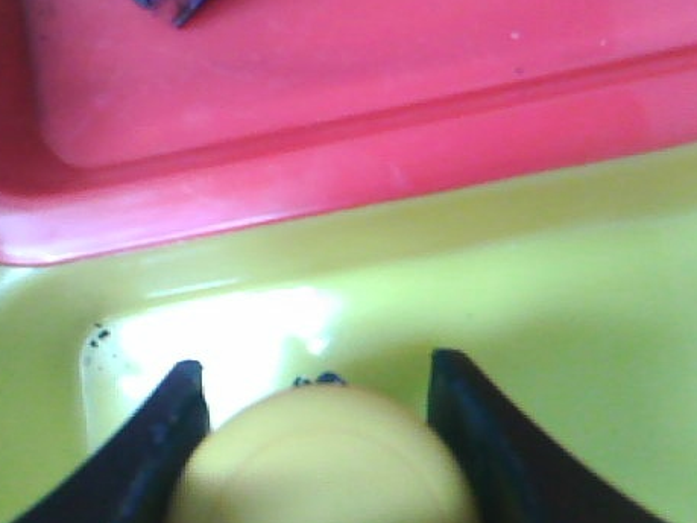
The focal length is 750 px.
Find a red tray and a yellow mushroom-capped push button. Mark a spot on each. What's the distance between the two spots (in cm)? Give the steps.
Red tray: pixel (441, 26), depth: about 17.6 cm
Yellow mushroom-capped push button: pixel (325, 490), depth: about 8.7 cm
Difference in the image plane: about 8.1 cm
Depth difference = 17.6 - 8.7 = 8.9 cm
Total distance = sqrt(difference in the image plane^2 + depth difference^2) = sqrt(8.1^2 + 8.9^2) = 12.0 cm
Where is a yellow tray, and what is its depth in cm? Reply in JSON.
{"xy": [626, 292], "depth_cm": 16.7}
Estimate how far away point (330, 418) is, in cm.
9.2
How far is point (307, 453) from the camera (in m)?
0.09
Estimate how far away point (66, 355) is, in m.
0.17
